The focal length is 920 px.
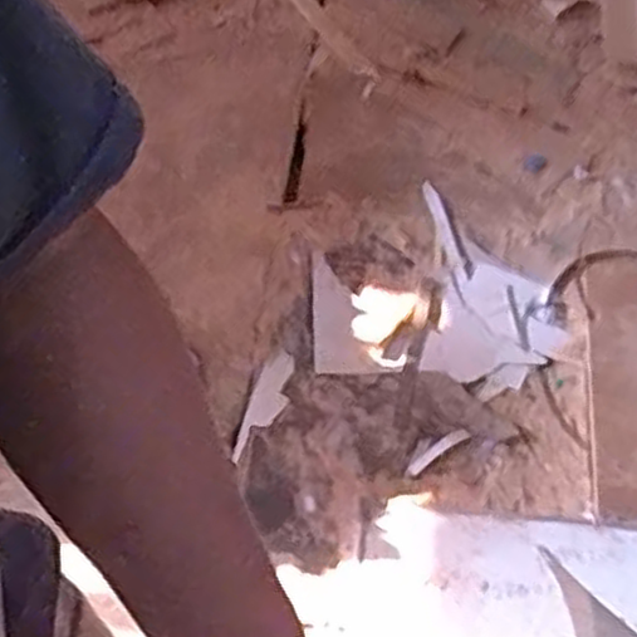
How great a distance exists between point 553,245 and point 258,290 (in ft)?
1.782

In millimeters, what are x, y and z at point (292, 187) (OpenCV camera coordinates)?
(-46, -246, 1755)

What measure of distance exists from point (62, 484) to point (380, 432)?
1.086 meters

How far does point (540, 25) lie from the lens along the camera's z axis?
199.7cm

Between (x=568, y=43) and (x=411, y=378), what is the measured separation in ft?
2.937

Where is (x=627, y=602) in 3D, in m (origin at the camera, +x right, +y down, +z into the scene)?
(0.455, 0.420, 1.307)

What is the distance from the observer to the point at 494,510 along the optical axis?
140.4 cm

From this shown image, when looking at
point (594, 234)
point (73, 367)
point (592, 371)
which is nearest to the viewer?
point (73, 367)

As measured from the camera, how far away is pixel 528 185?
172.3cm

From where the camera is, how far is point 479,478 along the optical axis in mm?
1439

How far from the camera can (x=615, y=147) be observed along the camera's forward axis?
1.769 m

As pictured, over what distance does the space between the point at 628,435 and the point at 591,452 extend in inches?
2.90

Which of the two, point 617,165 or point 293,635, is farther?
point 617,165

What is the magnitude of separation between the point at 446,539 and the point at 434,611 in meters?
0.106

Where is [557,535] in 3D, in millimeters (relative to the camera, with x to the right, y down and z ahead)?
(363, 331, 1362)

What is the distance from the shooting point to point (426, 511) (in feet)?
4.603

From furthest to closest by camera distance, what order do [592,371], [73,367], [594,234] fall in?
[594,234]
[592,371]
[73,367]

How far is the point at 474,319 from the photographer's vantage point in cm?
158.2

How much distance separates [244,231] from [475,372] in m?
0.515

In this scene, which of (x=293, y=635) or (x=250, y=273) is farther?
(x=250, y=273)

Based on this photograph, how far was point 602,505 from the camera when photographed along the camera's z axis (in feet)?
4.563

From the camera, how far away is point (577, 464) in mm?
1424

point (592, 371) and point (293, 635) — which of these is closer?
point (293, 635)
